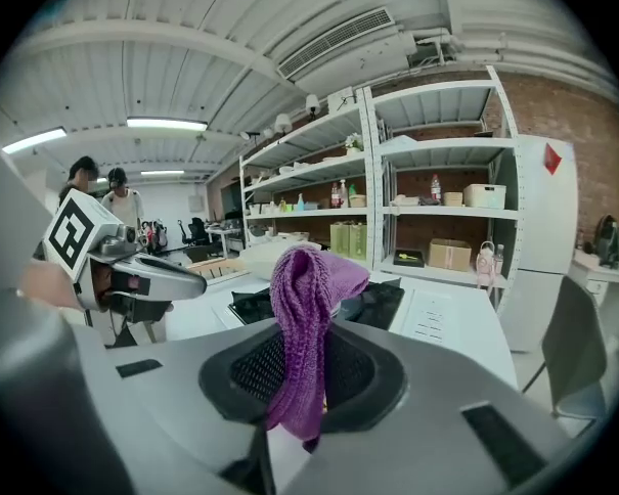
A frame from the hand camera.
Operator: how much further is the spot at (205, 160) than the spot at (353, 188) from the cam
Report lengths in cm. Answer in JSON.
Robot: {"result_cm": 237}
Operator: how much further is the spot at (183, 149) than the spot at (344, 126) from the cam
Report lengths in cm. Answer in JSON.
Robot: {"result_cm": 156}
Operator: how much further is the spot at (232, 191) than the spot at (363, 229) from the cam
Report lengths in cm. Answer in JSON.
Robot: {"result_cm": 160}
Operator: How far is the spot at (232, 191) from the spot at (205, 160), in cm? Answer in JSON.
Robot: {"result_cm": 245}
Operator: Depth of the spot at (349, 207) from the viewer, in cm? Answer in JSON.
Robot: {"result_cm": 132}
Operator: Next, the distance between the spot at (349, 207) and the spot at (363, 229). Report lengths in cm. Answer in JSON.
Robot: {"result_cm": 26}
